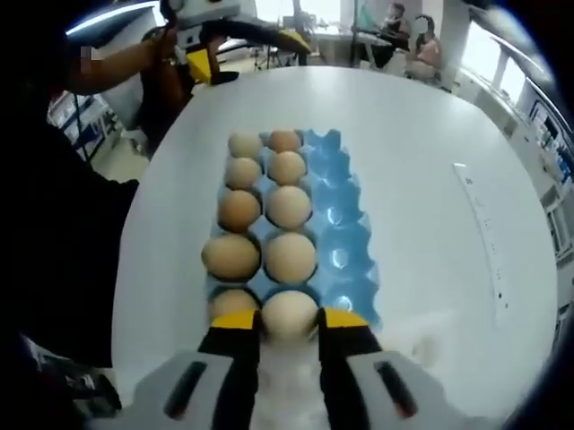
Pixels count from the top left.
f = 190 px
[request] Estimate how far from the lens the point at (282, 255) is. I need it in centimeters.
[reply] 13.4
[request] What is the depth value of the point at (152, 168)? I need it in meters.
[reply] 0.273
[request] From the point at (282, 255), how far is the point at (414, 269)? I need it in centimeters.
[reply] 14.3
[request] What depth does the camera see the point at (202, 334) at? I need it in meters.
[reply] 0.149
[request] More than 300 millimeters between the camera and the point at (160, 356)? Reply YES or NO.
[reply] NO
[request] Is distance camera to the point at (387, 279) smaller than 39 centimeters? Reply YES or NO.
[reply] YES
